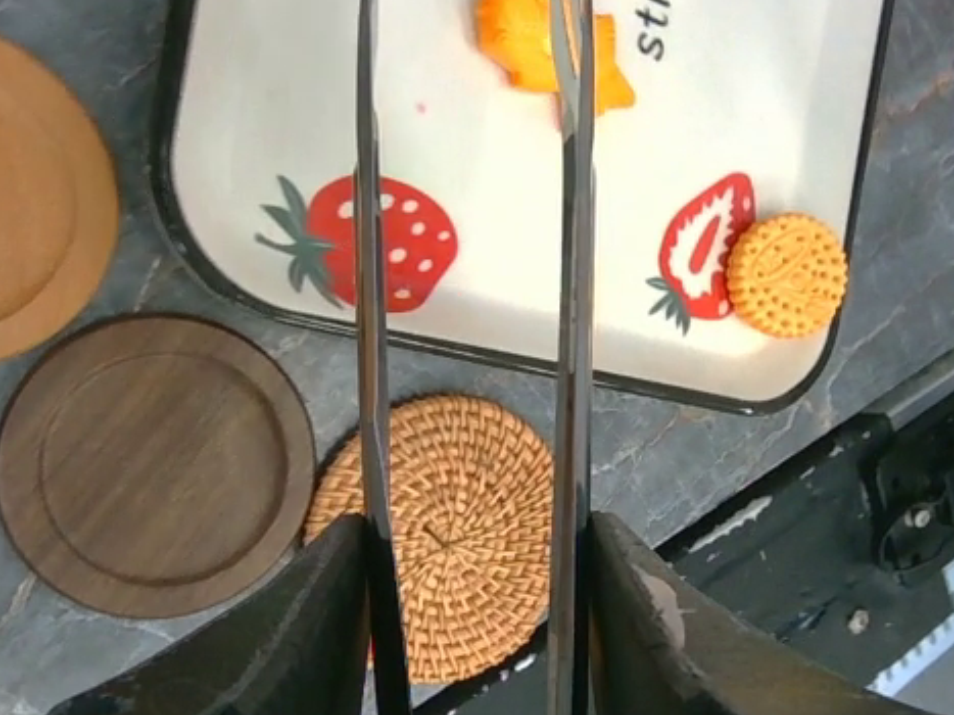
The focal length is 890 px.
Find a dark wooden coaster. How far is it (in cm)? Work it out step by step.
Position in the image: (152, 454)
Opposite edges: (154, 315), (154, 615)
Span in the image = 615 − 315 = 300 px
Real span ≈ 8.7 cm
Depth = focal length × real span ÷ span in the image = 890 × 8.7 ÷ 300 = 25.8 cm
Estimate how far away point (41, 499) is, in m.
0.24
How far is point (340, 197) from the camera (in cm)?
27.5
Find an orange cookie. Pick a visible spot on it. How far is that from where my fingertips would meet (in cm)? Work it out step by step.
Where the fingertips would meet: at (476, 536), depth ≈ 14.9 cm
Orange cookie: at (789, 258), depth ≈ 33.9 cm
Ahead = object depth − fingertip depth = 33.9 − 14.9 = 19.0 cm
Right of the fingertips ≈ 11.8 cm
Down from the fingertips ≈ -8.3 cm
Distance = √(ahead² + right² + down²) = √(19.0² + 11.8² + (-8.3)²) = 23.9 cm
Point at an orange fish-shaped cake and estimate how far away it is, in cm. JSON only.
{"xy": [513, 13], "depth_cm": 28.1}
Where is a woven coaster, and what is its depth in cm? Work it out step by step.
Position in the image: (470, 462)
Opposite edges: (470, 397), (470, 675)
Span in the image = 675 − 397 = 278 px
Real span ≈ 9.7 cm
Depth = focal length × real span ÷ span in the image = 890 × 9.7 ÷ 278 = 31.1 cm
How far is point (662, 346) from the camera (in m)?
0.34
